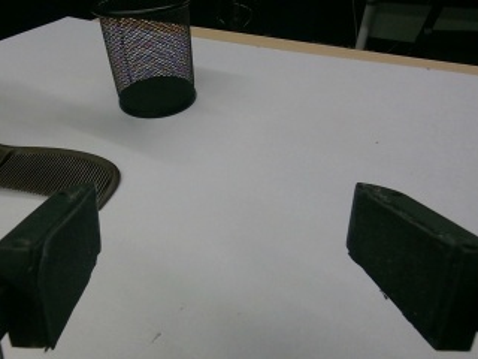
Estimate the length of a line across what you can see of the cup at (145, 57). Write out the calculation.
Physical span ≈ 7.6 cm
Endpoints: (110, 60), (192, 54)
Span in pixels = √((192 − 110)² + (60 − 54)²) = 82 px
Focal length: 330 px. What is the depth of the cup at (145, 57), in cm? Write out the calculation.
Depth = focal length × physical span ÷ span in pixels = 330 × 7.6 ÷ 82 = 30.6 cm
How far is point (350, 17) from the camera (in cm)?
169.4
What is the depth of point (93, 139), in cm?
30.0
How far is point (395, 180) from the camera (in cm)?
23.3
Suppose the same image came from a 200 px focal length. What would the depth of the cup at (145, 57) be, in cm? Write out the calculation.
Depth = focal length × physical span ÷ span in pixels = 200 × 7.6 ÷ 82 = 18.5 cm
